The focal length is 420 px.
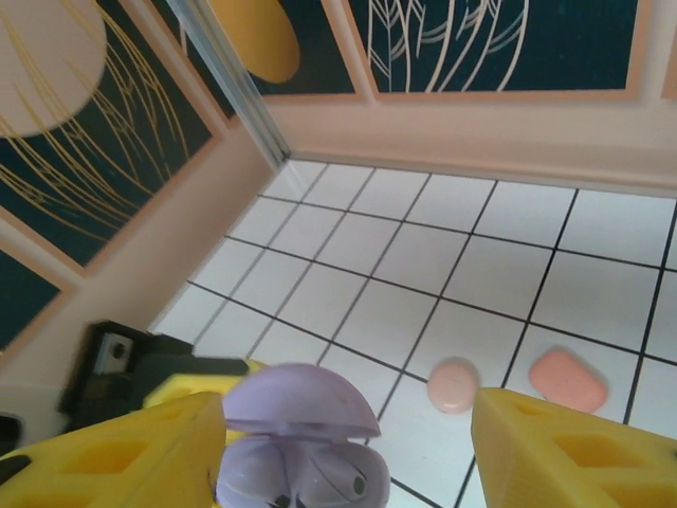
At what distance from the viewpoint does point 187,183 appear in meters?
0.728

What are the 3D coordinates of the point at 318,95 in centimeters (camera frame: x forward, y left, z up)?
(68.5, 3.2, 26.7)

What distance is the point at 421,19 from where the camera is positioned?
489 millimetres

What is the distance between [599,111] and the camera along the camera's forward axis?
463mm

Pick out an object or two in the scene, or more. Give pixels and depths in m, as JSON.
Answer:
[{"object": "small pink case", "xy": [454, 384], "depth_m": 0.404}, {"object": "salmon-orange case", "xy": [568, 382], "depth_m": 0.366}, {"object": "white tiled table", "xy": [423, 255], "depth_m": 0.541}]

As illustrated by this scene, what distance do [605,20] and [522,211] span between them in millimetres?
213

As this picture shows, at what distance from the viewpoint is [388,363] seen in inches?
18.28

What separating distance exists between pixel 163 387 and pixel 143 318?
1.994 feet

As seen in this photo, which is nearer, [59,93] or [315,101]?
[59,93]

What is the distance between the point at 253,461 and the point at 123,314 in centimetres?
66.2

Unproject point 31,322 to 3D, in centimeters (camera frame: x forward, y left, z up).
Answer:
(58.2, 43.2, -9.0)

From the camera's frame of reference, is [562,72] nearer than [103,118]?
Yes

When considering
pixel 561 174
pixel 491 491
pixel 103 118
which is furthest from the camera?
pixel 103 118

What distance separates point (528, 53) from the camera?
45.5 cm

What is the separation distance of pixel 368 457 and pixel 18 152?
62.3 centimetres

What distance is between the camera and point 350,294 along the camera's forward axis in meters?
0.545

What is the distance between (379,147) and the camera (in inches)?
27.85

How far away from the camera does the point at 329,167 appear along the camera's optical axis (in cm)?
74.2
